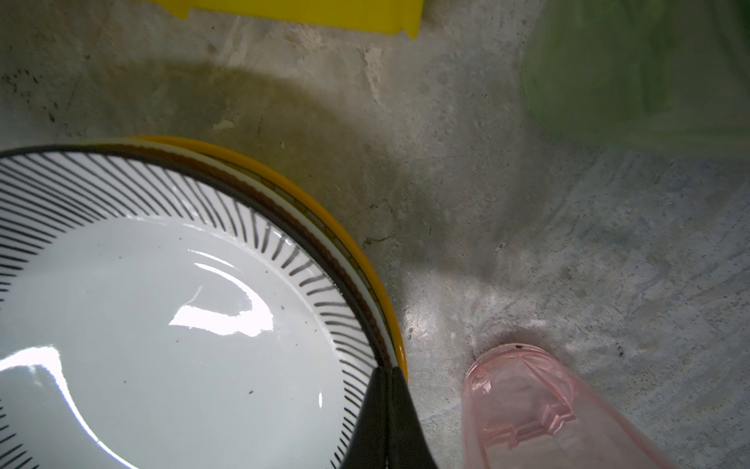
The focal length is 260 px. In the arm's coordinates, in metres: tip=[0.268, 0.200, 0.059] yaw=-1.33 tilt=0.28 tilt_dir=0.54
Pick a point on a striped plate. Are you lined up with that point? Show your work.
Striped plate: pixel (162, 304)
Spot straight below the gripper: (390, 306)
Error right in the picture ≈ -0.100 m
Error up in the picture ≈ 0.014 m
Picture right, in the arm's axes = (cos(yaw), sin(yaw)) = (cos(-1.33), sin(-1.33)) = (0.238, -0.971)
Picture up, in the arm's axes = (-sin(yaw), cos(yaw)) = (0.971, 0.238)
Move = error right * picture right + error up * picture up = -0.100 * (0.238, -0.971) + 0.014 * (0.971, 0.238) = (-0.010, 0.100) m
Target = tip + move = (0.268, 0.200) + (-0.010, 0.100) = (0.258, 0.300) m
Distance to move = sqrt((-0.010)^2 + 0.100^2) = 0.100 m
Lined up (within 0.02 m)? 0.100 >= 0.02, so no
